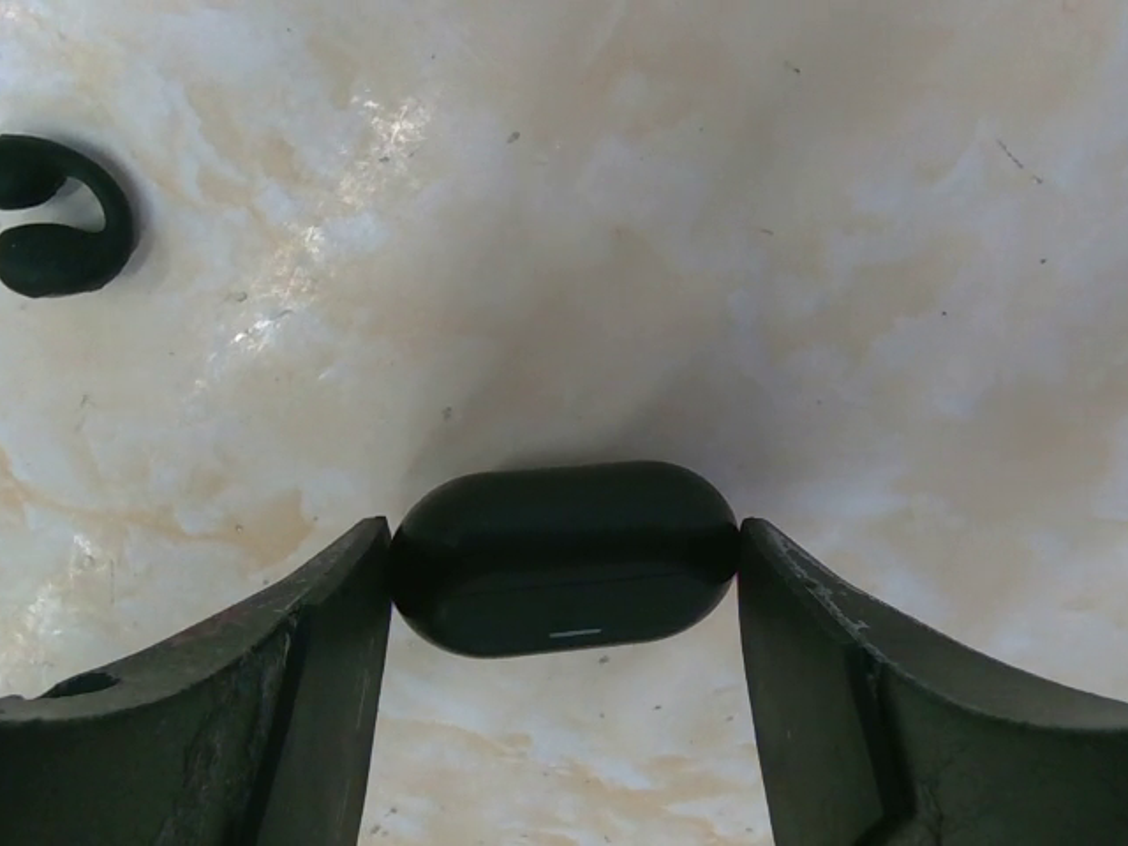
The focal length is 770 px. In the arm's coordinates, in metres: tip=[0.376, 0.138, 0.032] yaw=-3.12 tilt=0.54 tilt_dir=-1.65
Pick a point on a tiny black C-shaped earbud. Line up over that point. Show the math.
Tiny black C-shaped earbud: pixel (59, 259)
Spot straight below the gripper: (570, 533)
Offset right in the image ≈ -0.087 m
Offset up in the image ≈ 0.052 m
Image right, in the arm's axes = (cos(yaw), sin(yaw)) = (cos(-3.12), sin(-3.12)) = (-1.000, -0.022)
Image up, in the arm's axes = (-sin(yaw), cos(yaw)) = (0.022, -1.000)
Move = offset right × image right + offset up × image up = -0.087 × (-1.000, -0.022) + 0.052 × (0.022, -1.000) = (0.088, -0.050) m
Goal = tip + move = (0.376, 0.138) + (0.088, -0.050) = (0.464, 0.088) m
Length of the move = √(0.088² + (-0.050)²) = 0.101 m
Lined up to begin with (within 0.02 m)? 0.101 ≥ 0.02, so no
